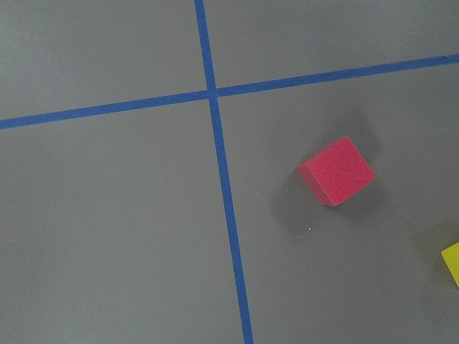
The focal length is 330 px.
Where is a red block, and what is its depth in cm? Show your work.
Location: (337, 172)
Opposite edges: (320, 150), (351, 194)
Span in the image = √((351 - 320)² + (194 - 150)²) = 54 px
Physical span ≈ 5.1 cm
Distance from the camera = focal length × physical span / span in the image = 330 × 5.1 / 54 = 31.2 cm
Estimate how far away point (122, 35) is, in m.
0.37
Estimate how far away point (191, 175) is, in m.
0.37
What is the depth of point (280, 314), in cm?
36.4
